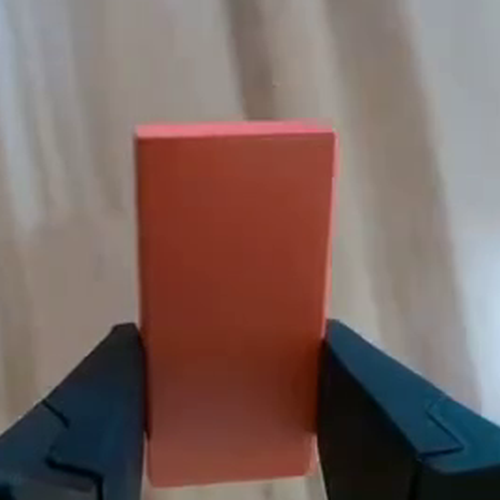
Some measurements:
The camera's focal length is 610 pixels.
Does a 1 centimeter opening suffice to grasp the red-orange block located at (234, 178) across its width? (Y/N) N
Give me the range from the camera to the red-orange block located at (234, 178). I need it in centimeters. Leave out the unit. 8.8
